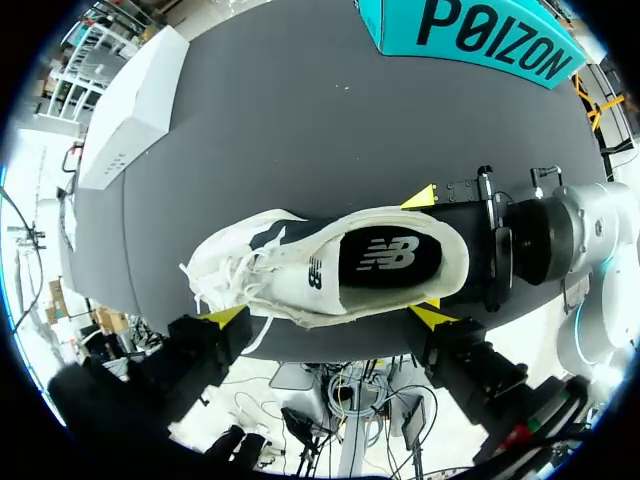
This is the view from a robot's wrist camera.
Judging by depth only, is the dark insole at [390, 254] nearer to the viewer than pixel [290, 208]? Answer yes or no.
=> yes
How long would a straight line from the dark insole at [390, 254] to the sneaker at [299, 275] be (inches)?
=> 3.4 in
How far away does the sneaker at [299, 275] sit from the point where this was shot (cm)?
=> 15.0 cm
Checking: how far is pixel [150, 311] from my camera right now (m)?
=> 0.314 m
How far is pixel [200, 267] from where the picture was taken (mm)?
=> 202 mm
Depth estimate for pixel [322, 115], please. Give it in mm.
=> 231 mm
